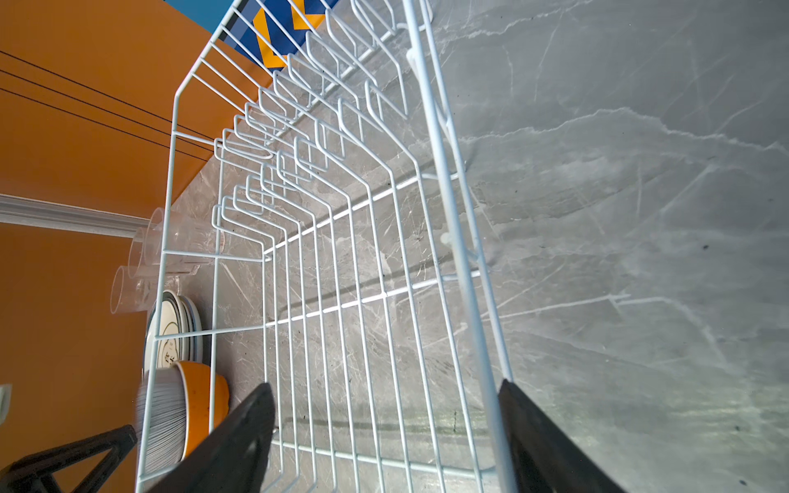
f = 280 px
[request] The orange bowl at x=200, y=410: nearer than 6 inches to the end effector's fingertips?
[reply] No.
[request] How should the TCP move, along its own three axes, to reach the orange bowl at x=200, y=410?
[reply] Left 8.6 inches, then down 9.2 inches, then forward 5.9 inches.
